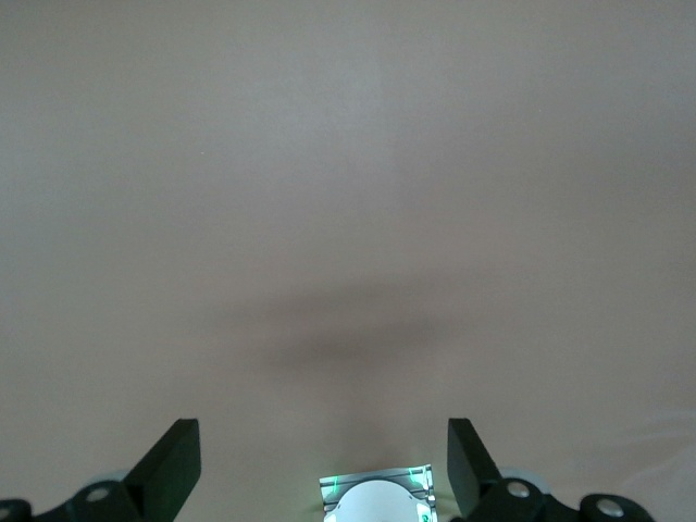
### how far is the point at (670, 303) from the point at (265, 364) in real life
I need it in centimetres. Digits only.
65.1

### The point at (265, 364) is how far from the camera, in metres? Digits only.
0.673

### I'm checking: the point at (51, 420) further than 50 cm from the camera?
yes

